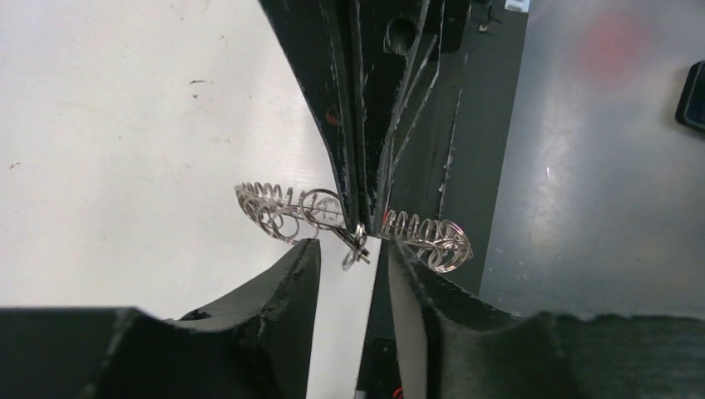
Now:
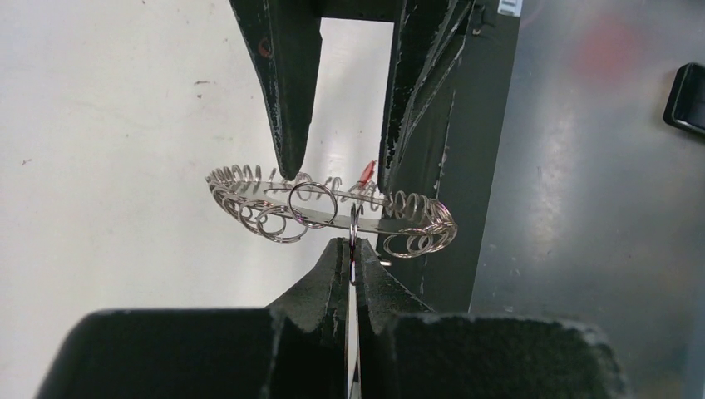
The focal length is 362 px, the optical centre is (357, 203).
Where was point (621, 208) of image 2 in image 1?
[631, 210]
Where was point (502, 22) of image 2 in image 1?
[509, 19]
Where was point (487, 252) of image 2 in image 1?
[494, 256]
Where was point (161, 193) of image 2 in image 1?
[156, 197]
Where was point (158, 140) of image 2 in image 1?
[152, 142]
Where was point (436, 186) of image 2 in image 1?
[441, 189]
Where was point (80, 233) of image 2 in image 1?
[72, 240]
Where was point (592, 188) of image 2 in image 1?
[601, 190]
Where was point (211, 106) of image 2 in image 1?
[208, 107]
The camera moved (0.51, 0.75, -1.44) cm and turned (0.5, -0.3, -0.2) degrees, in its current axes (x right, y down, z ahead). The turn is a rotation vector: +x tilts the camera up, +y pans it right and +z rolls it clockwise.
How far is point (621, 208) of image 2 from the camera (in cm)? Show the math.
Match in image 1: (631, 210)
Lens distortion: small
Corrected for the turn = (631, 210) rotated by (-0.5, 0.3, 0.2) degrees = (634, 214)
Parallax in x = 634 − 621 = 13 px
Pixels from centre = 634 − 357 = 277 px
Depth = (focal length × move right − pixels from centre × move ahead) ÷ parallax = (362 × 0.51 − 277 × (-1.44)) ÷ 13 = (184.62 − (-398.88)) ÷ 13 = 583.5 ÷ 13 = 44.9 cm
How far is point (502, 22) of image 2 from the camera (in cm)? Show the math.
Match in image 1: (509, 19)
Lens distortion: small
Corrected for the turn = (509, 19) rotated by (-0.5, 0.3, 0.2) degrees = (511, 23)
Parallax in x = 511 − 502 = 9 px, too small to triangulate
Depth ≈ 43.2 cm
